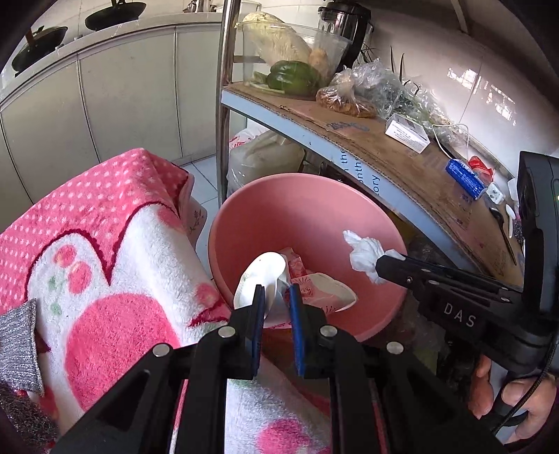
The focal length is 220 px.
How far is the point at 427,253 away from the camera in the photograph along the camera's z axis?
20.37 inches

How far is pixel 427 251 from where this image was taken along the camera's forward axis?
521 millimetres

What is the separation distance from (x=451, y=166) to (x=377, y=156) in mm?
151

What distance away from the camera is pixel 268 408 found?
0.088 meters

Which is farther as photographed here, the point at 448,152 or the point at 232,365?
the point at 448,152

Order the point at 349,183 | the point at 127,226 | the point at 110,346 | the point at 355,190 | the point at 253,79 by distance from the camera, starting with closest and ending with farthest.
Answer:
the point at 110,346 < the point at 127,226 < the point at 355,190 < the point at 349,183 < the point at 253,79

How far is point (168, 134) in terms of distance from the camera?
0.803 metres

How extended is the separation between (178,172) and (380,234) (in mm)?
295

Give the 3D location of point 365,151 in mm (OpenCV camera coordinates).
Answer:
(112, -110, 242)

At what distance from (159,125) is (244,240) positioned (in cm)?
81.5

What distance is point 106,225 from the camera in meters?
0.156

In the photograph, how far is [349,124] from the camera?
0.952 ft

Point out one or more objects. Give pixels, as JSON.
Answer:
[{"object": "flattened paper cup", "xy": [258, 279]}]

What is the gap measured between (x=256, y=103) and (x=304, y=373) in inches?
15.97

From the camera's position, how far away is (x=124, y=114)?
0.586 m

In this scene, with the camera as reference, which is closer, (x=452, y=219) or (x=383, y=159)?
(x=452, y=219)

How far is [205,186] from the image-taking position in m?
0.929

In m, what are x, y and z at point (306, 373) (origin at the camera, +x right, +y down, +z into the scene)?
(0.010, 0.046, 0.062)
